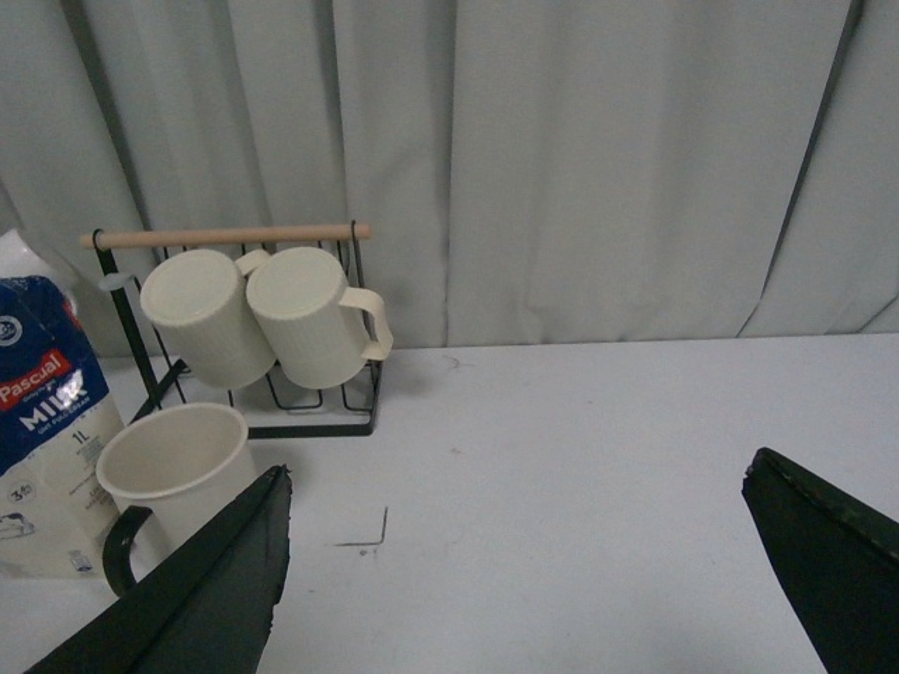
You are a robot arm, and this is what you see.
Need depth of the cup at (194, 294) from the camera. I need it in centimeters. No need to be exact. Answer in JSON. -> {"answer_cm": 42}
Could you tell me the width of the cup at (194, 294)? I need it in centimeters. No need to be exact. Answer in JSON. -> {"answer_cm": 7}
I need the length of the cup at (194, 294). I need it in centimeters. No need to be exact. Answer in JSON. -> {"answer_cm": 12}
